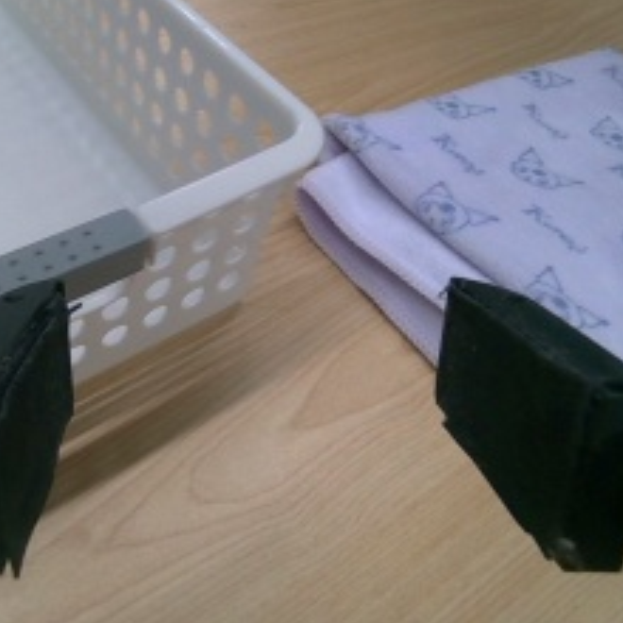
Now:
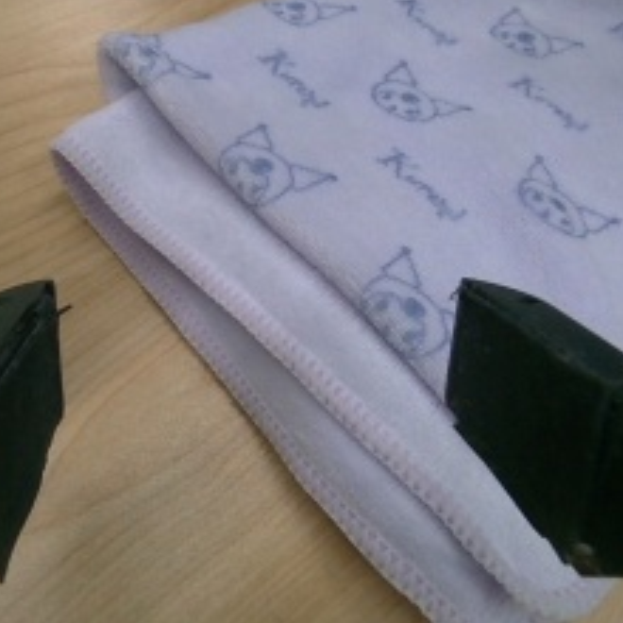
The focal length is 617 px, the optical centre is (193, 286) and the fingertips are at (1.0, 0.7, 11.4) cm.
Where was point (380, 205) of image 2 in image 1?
[529, 238]
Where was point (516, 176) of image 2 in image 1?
[621, 228]
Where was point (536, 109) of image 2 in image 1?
out of view
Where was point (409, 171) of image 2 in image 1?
[545, 219]
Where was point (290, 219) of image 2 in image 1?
[470, 242]
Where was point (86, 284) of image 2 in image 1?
[314, 281]
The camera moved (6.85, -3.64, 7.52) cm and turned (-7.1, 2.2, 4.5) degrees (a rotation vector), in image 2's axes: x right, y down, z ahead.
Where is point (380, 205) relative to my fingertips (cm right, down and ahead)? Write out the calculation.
Same point in image 1: (529, 238)
Lens distortion: small
Without the rotation = (529, 238) rotated by (7.1, -2.2, -4.5) degrees = (497, 136)
Shift in x = 497 - 380 = 117 px
Pixels from centre = 497 - 193 = 304 px
Depth = (focal length · move right - pixels from centre · move ahead) / shift = (617 · 6.85 - 304 · 7.52) / 117 = (4226.45 - 2286.08) / 117 = 1940.37 / 117 = 16.6 cm
Right of the camera = (x - centre x) · depth / focal length = (380 - 193) · 16.6 / 617 = 5.0 cm
Down from the camera = (y - centre y) · depth / focal length = (205 - 286) · 16.6 / 617 = -2.2 cm
Offset = (right, down, depth) - fingertips = (5.0, -2.2, 16.6) - (1.0, 0.7, 11.4) = (4.0, -2.9, 5.2) cm
Between the fingers? no
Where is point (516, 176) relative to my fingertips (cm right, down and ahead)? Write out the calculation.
Same point in image 1: (621, 228)
Lens distortion: small
Without the rotation = (621, 228) rotated by (7.1, -2.2, -4.5) degrees = (587, 119)
Shift in x = 587 - 516 = 71 px
Pixels from centre = 587 - 193 = 394 px
Depth = (focal length · move right - pixels from centre · move ahead) / shift = (617 · 6.85 - 394 · 7.52) / 71 = (4226.45 - 2962.88) / 71 = 1263.57 / 71 = 17.8 cm
Right of the camera = (x - centre x) · depth / focal length = (516 - 193) · 17.8 / 617 = 9.3 cm
Down from the camera = (y - centre y) · depth / focal length = (176 - 286) · 17.8 / 617 = -3.2 cm
Offset = (right, down, depth) - fingertips = (9.3, -3.2, 17.8) - (1.0, 0.7, 11.4) = (8.3, -3.9, 6.4) cm
Between the fingers? no
